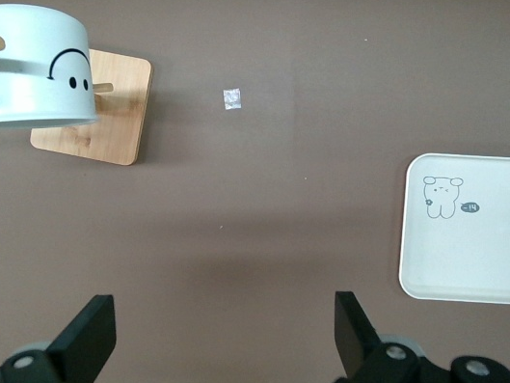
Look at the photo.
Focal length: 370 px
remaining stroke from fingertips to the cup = 0.122 m
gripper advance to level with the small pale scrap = 0.405 m
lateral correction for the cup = Left
